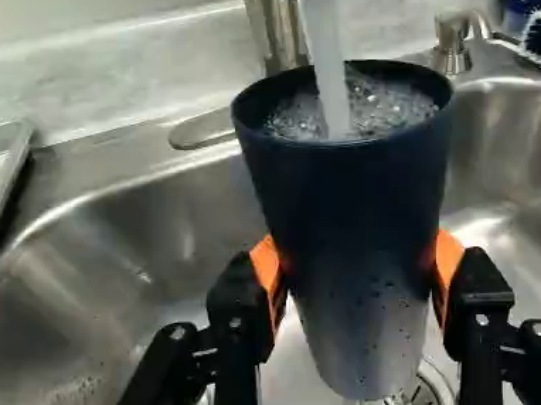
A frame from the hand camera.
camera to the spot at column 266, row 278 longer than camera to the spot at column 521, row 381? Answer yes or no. Yes.
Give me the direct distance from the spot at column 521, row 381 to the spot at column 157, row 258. 34.0 centimetres.
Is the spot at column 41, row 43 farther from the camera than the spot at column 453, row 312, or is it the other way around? The spot at column 41, row 43.
